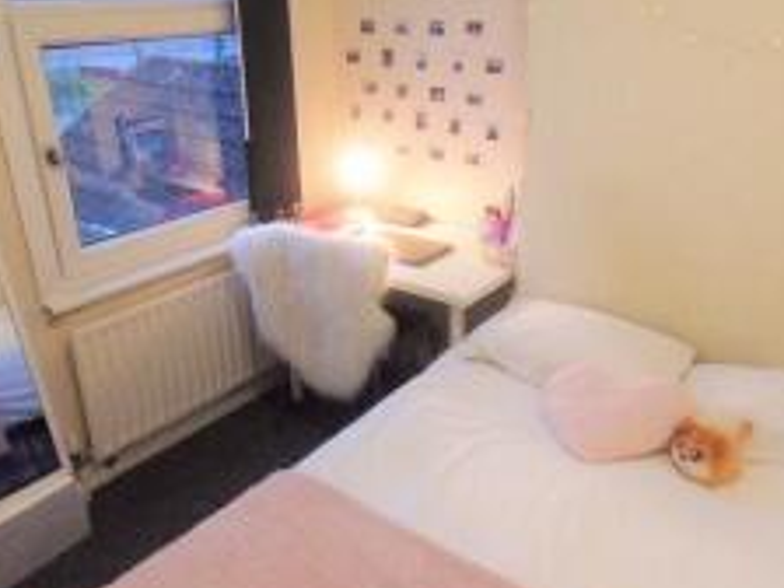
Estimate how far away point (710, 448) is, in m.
1.598
